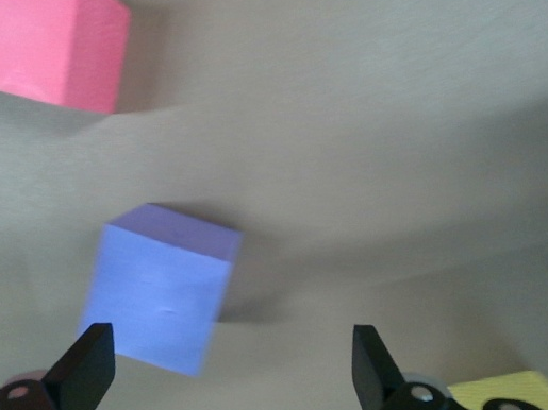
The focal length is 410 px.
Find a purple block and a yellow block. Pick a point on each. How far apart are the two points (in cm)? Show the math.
Purple block: pixel (164, 265), depth ≈ 18.7 cm
Yellow block: pixel (528, 387), depth ≈ 23.3 cm
Difference across the image ≈ 21.2 cm
Depth difference = 23.3 - 18.7 = 4.6 cm
Total distance = √(difference across the image² + depth difference²) = √(21.2² + 4.6²) = 21.7 cm
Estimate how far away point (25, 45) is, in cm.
17.8
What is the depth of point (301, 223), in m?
0.242
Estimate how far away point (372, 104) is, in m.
0.232
